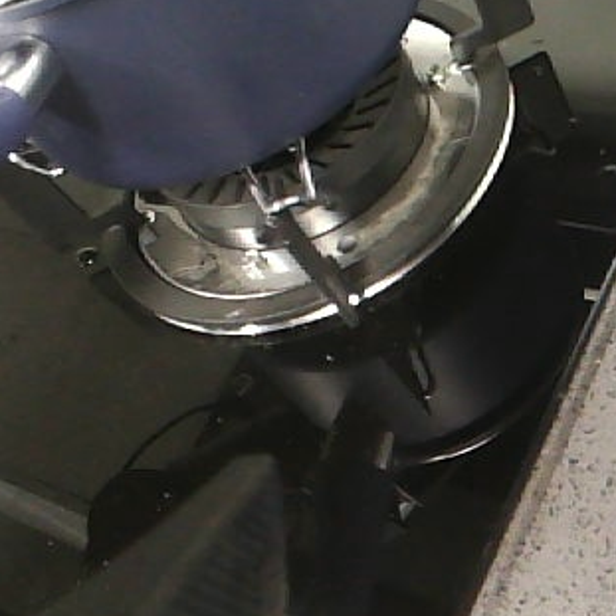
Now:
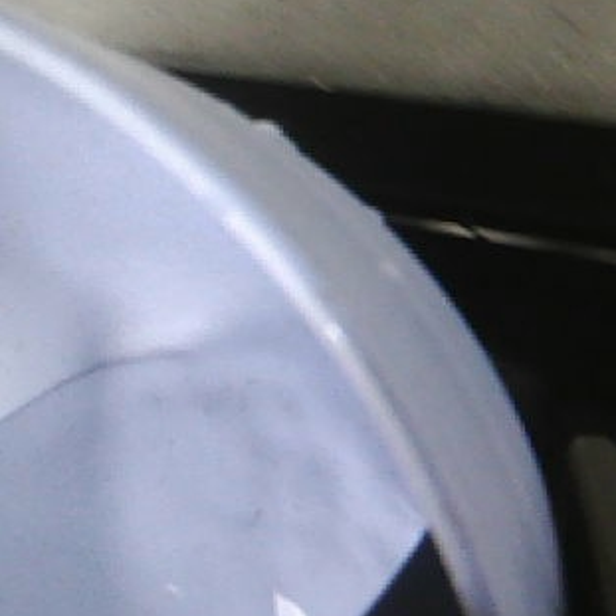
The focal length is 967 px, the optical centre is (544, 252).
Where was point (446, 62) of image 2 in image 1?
out of view
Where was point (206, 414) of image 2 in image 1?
out of view
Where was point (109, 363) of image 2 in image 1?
out of view
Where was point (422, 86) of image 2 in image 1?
out of view
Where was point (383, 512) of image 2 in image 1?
out of view
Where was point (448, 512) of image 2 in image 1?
moved
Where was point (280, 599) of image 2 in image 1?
out of view
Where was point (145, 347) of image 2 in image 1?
out of view
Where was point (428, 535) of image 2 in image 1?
on the gripper
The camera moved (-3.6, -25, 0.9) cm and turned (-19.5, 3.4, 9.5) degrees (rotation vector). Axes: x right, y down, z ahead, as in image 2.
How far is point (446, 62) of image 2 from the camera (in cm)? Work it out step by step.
Match in image 1: out of view, so can't triangulate
Depth ≈ 39.2 cm
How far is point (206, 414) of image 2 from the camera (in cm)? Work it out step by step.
Match in image 1: out of view, so can't triangulate
Depth ≈ 15.1 cm
